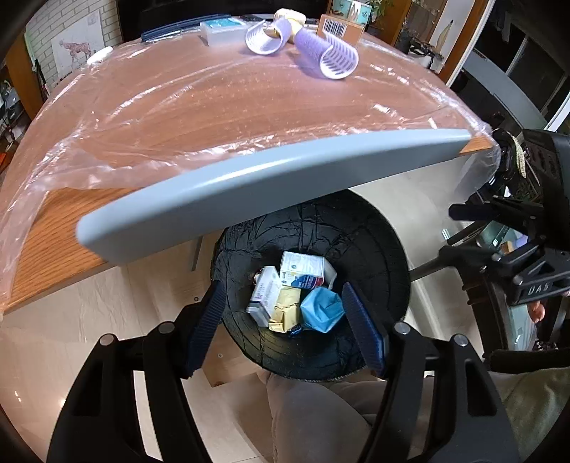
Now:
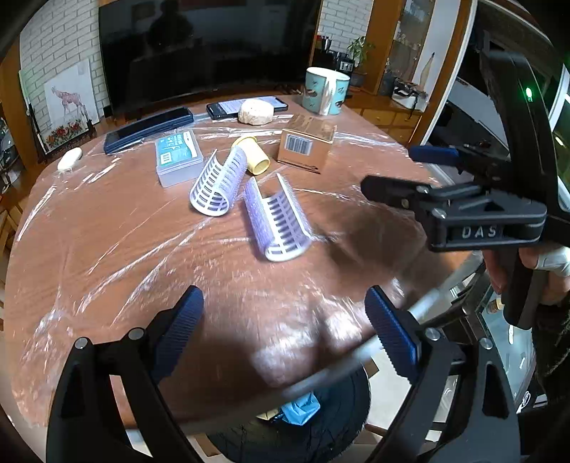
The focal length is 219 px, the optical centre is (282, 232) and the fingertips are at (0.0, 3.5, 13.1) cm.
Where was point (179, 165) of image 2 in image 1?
[229, 27]
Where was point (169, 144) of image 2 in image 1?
[216, 21]
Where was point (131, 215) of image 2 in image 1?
[177, 60]
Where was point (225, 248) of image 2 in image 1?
[277, 68]
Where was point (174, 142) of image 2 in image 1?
[220, 21]
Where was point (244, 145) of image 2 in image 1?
[289, 20]
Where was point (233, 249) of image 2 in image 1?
[285, 69]
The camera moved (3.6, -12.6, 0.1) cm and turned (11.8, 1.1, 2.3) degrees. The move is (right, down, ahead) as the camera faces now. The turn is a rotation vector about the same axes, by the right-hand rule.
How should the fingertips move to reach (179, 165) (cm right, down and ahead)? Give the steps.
Same point in image 1: (229, 27)
Lens distortion: too large to triangulate
Depth by eye ≈ 20.7 cm
Right of the camera ≈ -11.0 cm
Down from the camera ≈ -7.2 cm
Offset = (right, down, depth) - fingertips = (-11.0, -7.2, 20.7) - (0.0, 3.5, 13.1) = (-11.0, -10.7, 7.6) cm
Would the fingertips close on that exact spot? no
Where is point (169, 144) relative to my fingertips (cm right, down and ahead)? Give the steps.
Same point in image 1: (216, 21)
Lens distortion: too large to triangulate
Depth by eye ≈ 22.6 cm
Right of the camera ≈ -13.8 cm
Down from the camera ≈ -10.8 cm
Offset = (right, down, depth) - fingertips = (-13.8, -10.8, 22.6) - (0.0, 3.5, 13.1) = (-13.8, -14.3, 9.5) cm
Would the fingertips close on that exact spot? no
